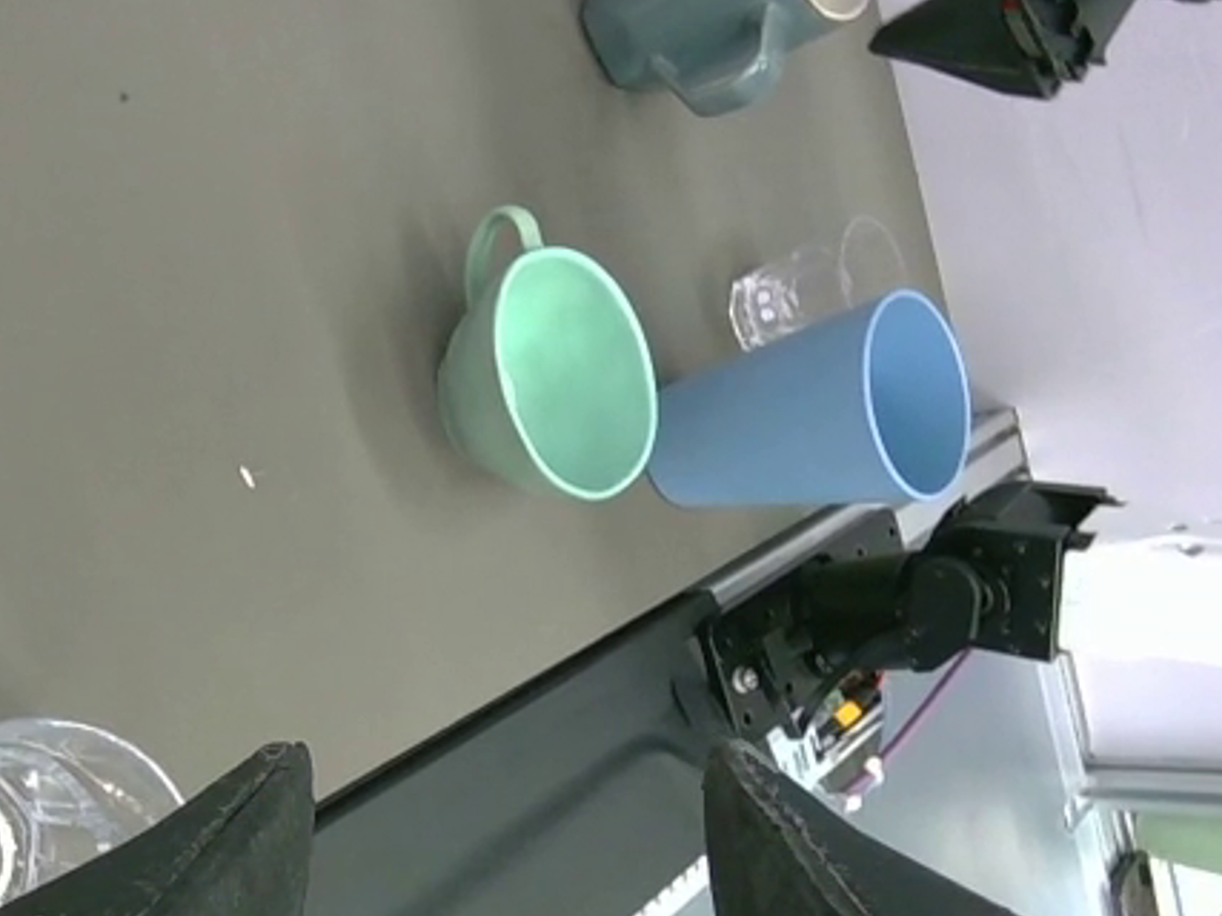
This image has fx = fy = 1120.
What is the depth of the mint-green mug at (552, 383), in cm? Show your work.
Physical span ≈ 9.3 cm
Opposite edges: (528, 487), (583, 256)
Apparent span = √((583 − 528)² + (487 − 256)²) = 237 px
Depth = focal length × physical span / apparent span = 1120 × 9.3 / 237 = 43.9 cm
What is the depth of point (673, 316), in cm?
56.0
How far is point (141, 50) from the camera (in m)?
0.376
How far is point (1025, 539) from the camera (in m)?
0.491
